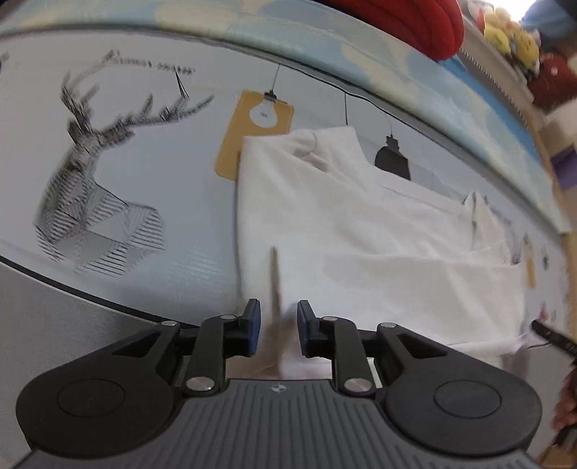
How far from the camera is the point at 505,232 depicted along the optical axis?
1.239 feet

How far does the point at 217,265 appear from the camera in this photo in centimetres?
19.9

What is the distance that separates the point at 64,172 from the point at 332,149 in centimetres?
24.8

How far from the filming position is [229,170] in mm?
224

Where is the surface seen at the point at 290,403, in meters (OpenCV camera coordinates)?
(0.002, 0.038, 0.055)

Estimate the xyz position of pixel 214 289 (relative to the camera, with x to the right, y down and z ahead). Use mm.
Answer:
(-50, 36, 193)

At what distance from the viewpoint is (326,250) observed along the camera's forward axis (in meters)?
0.207

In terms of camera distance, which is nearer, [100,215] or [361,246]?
[100,215]

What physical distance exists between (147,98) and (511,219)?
648 mm

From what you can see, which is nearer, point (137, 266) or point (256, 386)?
point (256, 386)

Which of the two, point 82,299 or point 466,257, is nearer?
point 82,299

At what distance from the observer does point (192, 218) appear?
0.663 ft

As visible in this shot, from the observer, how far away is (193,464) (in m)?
0.035

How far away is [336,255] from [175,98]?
215mm

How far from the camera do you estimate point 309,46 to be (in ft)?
1.016

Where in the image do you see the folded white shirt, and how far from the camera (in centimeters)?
(360,245), 21.9 centimeters

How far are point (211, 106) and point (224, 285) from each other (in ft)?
0.570

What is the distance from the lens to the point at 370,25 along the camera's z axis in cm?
40.2
